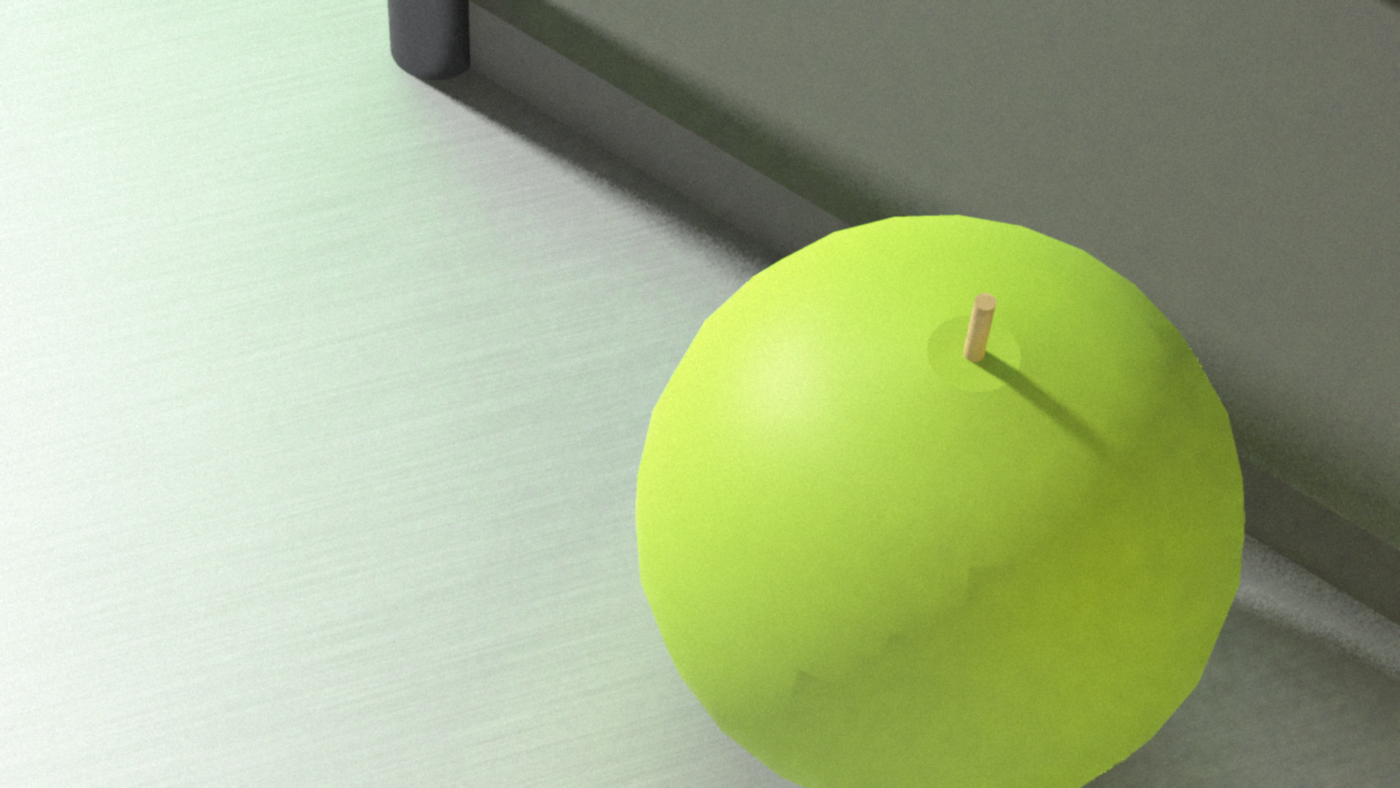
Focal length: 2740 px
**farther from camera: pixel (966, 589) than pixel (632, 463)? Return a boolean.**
False

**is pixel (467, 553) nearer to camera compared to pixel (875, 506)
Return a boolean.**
False

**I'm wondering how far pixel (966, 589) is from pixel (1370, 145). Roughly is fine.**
14 centimetres or so.

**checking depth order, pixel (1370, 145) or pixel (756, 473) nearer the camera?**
Pixel (756, 473).

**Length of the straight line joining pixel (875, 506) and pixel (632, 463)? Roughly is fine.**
Roughly 9 centimetres in a straight line.

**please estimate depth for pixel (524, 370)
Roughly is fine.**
Estimated at 41 centimetres.

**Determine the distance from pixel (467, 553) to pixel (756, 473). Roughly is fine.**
Looks like 8 centimetres.

